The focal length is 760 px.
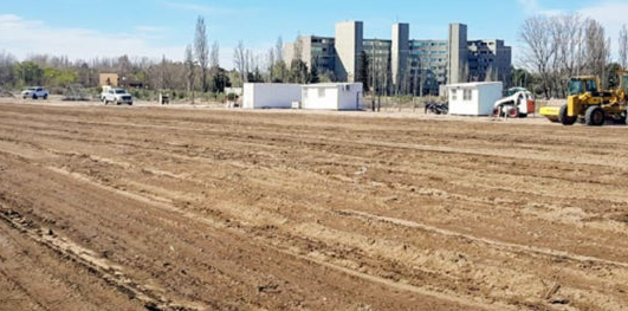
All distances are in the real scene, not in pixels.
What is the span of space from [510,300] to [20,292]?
5169mm

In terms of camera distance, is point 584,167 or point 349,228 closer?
point 349,228

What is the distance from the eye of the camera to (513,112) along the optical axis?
4222cm

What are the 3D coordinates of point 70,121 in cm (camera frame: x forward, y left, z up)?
(3931, 1254, 178)

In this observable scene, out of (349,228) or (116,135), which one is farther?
(116,135)

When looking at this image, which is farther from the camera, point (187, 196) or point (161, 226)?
point (187, 196)

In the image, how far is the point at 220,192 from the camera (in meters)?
15.0

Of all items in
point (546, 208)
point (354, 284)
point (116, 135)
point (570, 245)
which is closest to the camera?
point (354, 284)

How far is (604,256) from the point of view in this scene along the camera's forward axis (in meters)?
9.76

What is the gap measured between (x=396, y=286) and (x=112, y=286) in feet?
10.3

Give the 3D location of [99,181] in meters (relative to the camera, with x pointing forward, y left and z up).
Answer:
(16.76, 4.69, -0.57)

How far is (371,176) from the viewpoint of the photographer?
16883 mm

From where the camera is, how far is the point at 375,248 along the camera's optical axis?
407 inches

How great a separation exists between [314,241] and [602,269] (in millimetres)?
3870

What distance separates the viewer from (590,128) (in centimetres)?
3033

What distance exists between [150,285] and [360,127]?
26052 millimetres

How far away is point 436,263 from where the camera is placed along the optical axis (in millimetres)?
9583

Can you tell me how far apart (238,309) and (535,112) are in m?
38.0

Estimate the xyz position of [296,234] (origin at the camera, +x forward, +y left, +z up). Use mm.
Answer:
(11309, 260, -1171)

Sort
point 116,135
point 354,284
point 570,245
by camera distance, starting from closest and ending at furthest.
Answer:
point 354,284 < point 570,245 < point 116,135

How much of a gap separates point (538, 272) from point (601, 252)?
1.47 m

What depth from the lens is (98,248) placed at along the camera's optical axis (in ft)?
33.7

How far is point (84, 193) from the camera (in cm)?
1507
